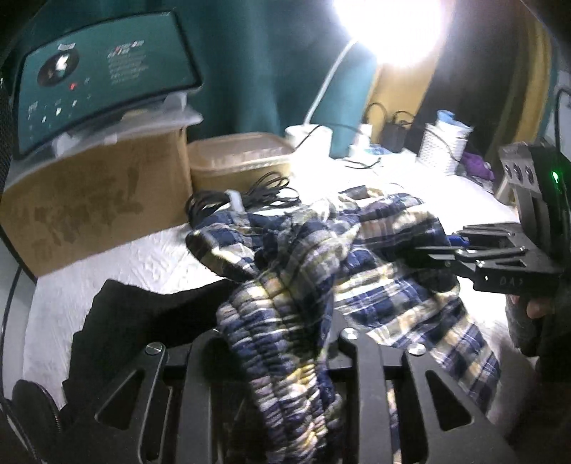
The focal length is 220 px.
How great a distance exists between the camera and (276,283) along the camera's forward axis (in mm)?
77

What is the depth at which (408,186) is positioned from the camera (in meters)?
0.39

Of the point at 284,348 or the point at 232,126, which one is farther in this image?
the point at 232,126

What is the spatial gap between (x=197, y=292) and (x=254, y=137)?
26.2 centimetres

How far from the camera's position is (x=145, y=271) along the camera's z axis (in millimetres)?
198

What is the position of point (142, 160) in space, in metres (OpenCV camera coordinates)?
(-0.141, -0.075, 0.175)

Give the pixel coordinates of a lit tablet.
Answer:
(100,79)

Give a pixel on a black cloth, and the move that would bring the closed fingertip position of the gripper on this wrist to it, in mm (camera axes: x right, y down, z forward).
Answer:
(136,321), offset (-117, 33, 5)

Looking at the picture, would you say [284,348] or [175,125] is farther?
[175,125]

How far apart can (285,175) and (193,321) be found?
0.23m

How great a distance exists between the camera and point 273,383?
0.205 feet

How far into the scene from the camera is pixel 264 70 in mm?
266

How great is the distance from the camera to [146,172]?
0.611 ft

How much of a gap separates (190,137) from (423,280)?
386mm

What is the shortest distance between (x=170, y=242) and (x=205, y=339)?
0.19m

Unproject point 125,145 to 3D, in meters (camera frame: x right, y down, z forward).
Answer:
(-0.149, -0.086, 0.153)

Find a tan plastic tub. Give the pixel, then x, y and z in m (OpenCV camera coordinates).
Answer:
(239,161), at (-0.059, -0.097, 0.268)

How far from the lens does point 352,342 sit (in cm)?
7.4

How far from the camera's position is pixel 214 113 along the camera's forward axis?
308mm

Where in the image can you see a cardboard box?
(89, 214)

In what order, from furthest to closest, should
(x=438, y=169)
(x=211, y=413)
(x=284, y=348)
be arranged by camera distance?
(x=438, y=169), (x=284, y=348), (x=211, y=413)
